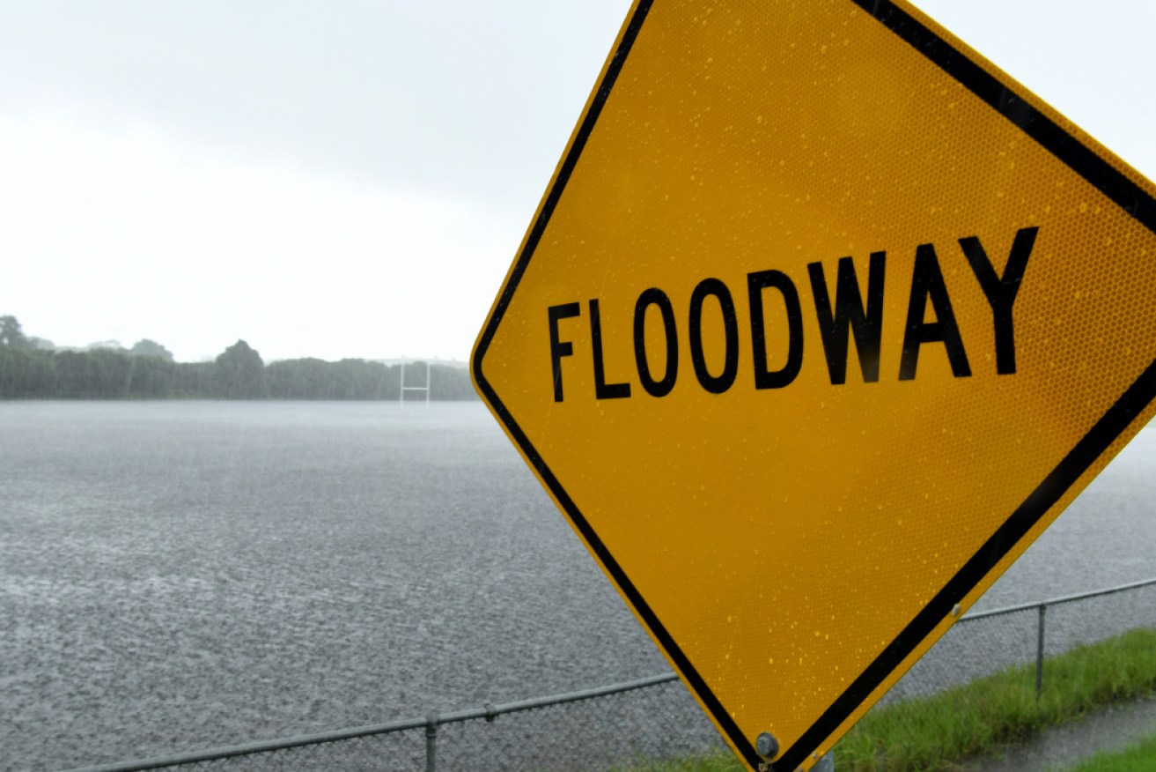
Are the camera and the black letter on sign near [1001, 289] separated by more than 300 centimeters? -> Nope.
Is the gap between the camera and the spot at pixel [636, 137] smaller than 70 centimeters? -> Nope.
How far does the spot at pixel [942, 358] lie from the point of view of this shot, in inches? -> 41.6
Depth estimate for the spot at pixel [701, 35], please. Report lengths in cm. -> 120.8
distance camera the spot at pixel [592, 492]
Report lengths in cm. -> 124.7
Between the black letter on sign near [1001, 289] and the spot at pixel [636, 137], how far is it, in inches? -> 15.9
